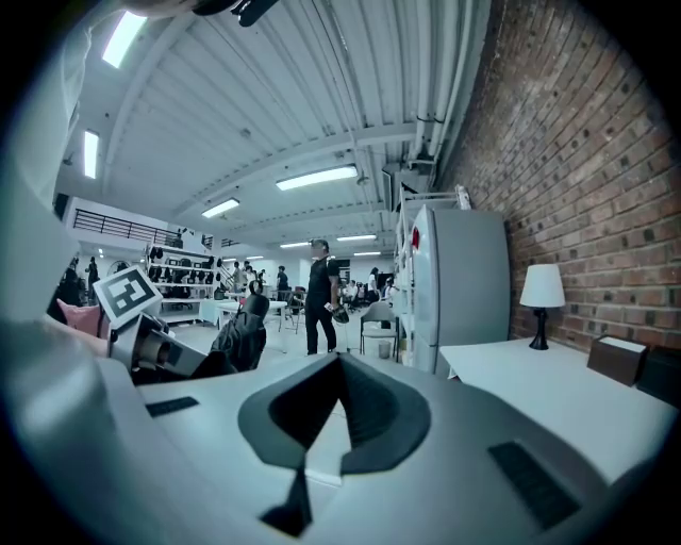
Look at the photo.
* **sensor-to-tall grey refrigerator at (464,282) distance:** 80 centimetres
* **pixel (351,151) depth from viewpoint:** 202 centimetres
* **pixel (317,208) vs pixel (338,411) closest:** pixel (338,411)
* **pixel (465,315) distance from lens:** 78 centimetres
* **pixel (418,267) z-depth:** 114 centimetres
